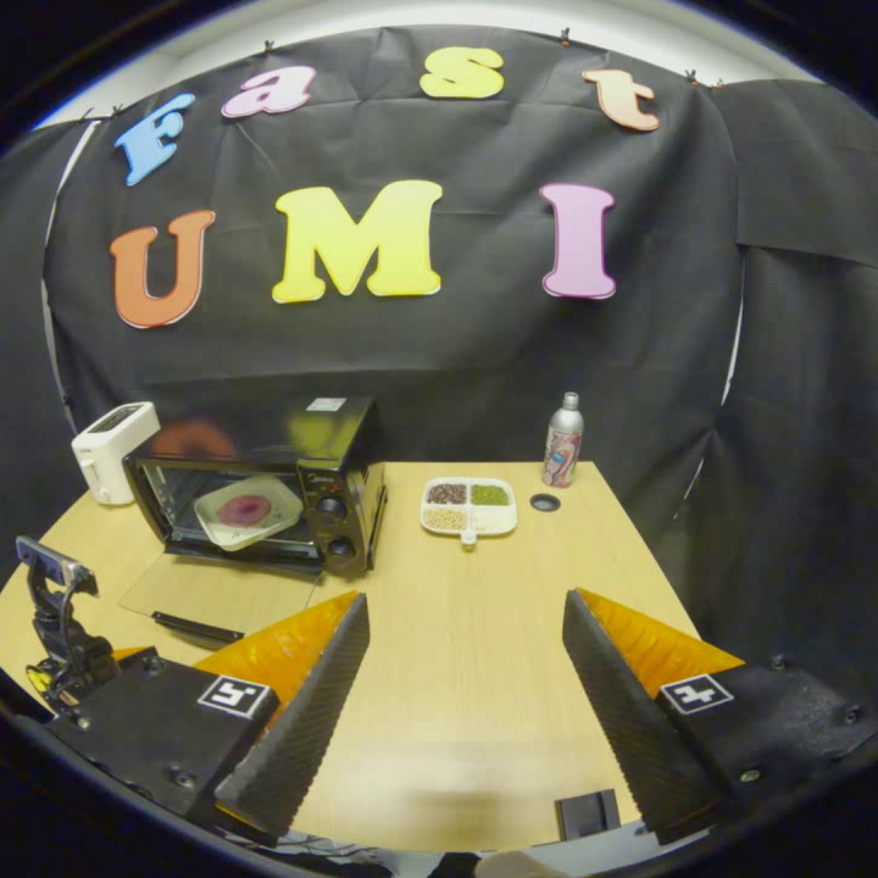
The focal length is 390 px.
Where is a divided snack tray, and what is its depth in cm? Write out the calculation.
Position in the image: (459, 516)
Endpoints: (420, 511), (516, 511)
Size in pixels = 516 − 420 = 96 px
Actual size ≈ 15.6 cm
Distance from the camera = focal length × actual size / size in pixels = 390 × 15.6 / 96 = 63.4 cm
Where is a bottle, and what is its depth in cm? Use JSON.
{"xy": [561, 453], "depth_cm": 68.3}
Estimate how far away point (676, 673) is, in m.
0.077
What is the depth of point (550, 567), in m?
0.517
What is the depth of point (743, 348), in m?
0.763
